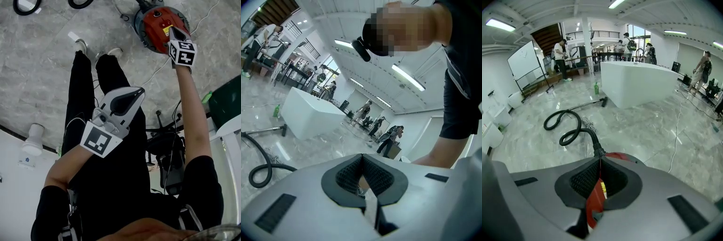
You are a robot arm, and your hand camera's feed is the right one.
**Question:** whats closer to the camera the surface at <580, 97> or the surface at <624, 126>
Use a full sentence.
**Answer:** Between the surface at <580, 97> and the surface at <624, 126>, the one closer to the camera is the surface at <624, 126>.

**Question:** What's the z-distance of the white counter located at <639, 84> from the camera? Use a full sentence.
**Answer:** In this image, the depth of the white counter located at <639, 84> is roughly 79.8 centimetres.

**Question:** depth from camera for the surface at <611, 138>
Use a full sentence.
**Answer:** The z-distance from the camera to the surface at <611, 138> is 72.4 centimetres.

